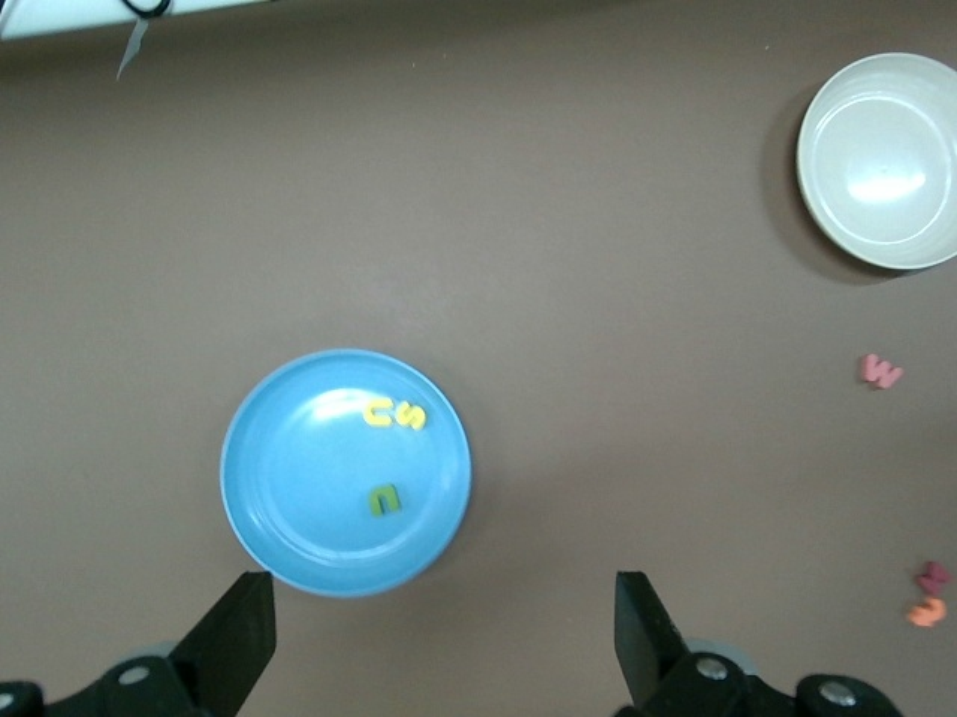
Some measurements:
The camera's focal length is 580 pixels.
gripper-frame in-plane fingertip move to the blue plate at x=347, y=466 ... 10 centimetres to the left, then 5 centimetres down
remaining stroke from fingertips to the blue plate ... 32 centimetres
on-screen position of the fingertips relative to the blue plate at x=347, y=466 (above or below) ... below
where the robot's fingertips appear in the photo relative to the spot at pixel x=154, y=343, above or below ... below
